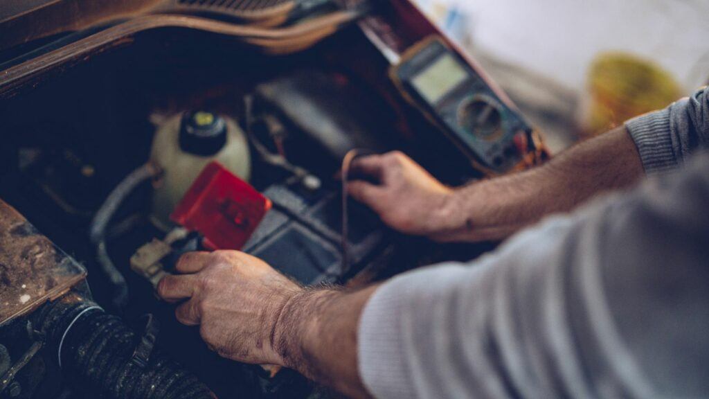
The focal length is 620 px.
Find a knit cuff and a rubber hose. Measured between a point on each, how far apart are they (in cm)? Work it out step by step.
Knit cuff: at (653, 140), depth ≈ 77.3 cm
Rubber hose: at (113, 357), depth ≈ 64.5 cm
Offset in the image plane ≈ 66.7 cm
Depth offset = 77.3 − 64.5 = 12.8 cm
Distance = √(offset in the image plane² + depth offset²) = √(66.7² + 12.8²) = 67.9 cm
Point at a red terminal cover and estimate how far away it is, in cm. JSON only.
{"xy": [221, 208], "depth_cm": 75.7}
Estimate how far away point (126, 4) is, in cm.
73.0
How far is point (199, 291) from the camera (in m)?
0.66
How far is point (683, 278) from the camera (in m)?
0.40
